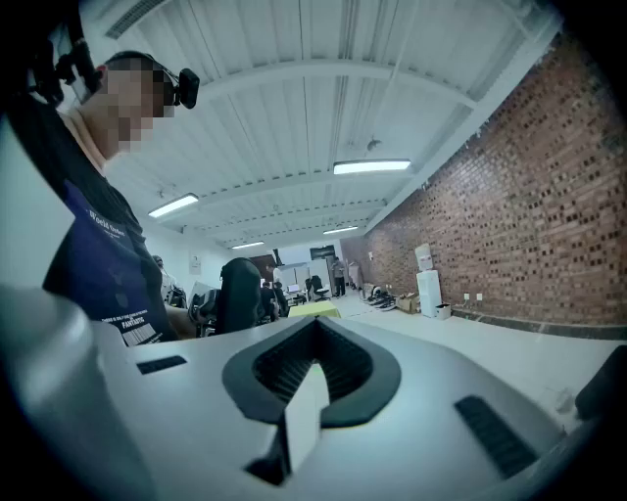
**Question:** What's the camera's distance to pixel column 396, row 156 (m)?
**Answer:** 2.20 m

**Question:** What's the camera's distance to pixel column 250, row 169 (m)?
**Answer:** 2.13 m

**Question:** What's the camera's distance to pixel column 442, row 322 (m)?
**Answer:** 1.84 m

**Question:** What's the camera's distance to pixel column 420, row 139 (m)?
**Answer:** 1.77 m

